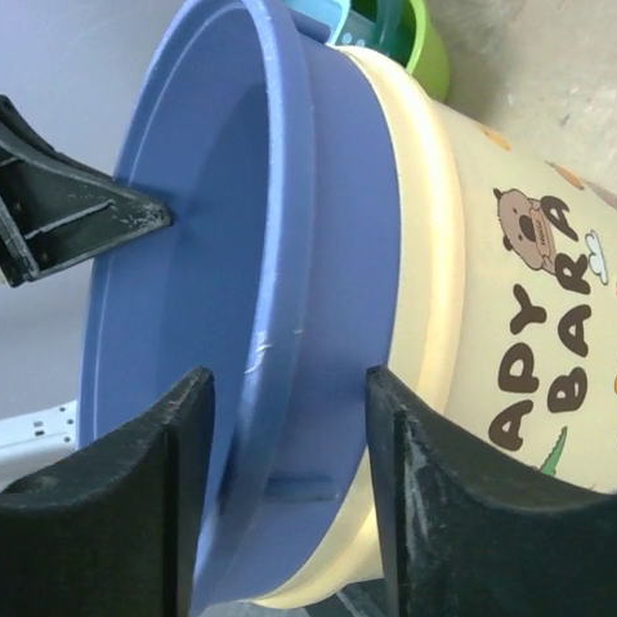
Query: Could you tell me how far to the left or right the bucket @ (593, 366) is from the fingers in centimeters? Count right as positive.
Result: +10
